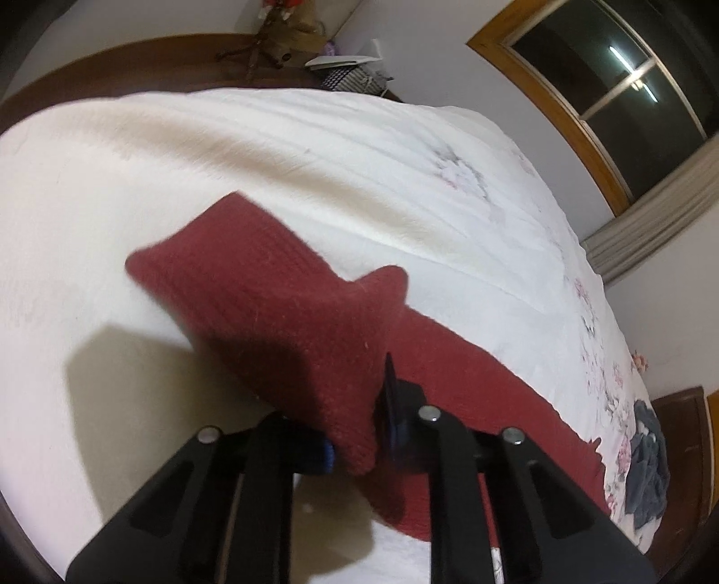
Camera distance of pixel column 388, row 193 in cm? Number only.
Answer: 23.5
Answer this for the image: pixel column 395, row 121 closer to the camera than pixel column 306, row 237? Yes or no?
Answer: no
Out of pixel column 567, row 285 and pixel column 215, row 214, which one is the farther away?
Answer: pixel column 567, row 285
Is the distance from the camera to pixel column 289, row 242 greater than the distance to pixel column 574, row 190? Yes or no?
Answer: no
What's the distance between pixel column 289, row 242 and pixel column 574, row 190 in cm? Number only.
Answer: 178.7
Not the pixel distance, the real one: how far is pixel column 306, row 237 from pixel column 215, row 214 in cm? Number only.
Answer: 5.6
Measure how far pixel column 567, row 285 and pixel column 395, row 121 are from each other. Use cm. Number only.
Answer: 59.6
